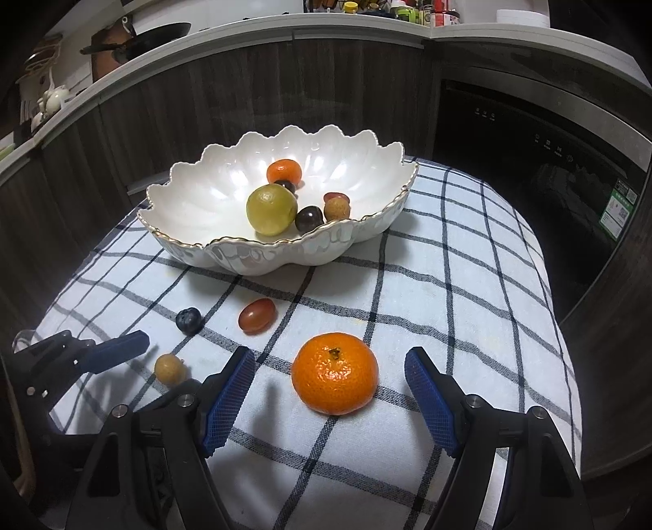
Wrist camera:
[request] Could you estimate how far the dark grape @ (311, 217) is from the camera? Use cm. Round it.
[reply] around 22 cm
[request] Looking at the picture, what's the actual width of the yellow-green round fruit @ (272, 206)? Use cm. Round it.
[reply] around 5 cm
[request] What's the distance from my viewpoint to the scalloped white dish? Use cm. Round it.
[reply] around 25 cm
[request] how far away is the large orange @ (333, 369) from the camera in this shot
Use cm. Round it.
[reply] around 11 cm
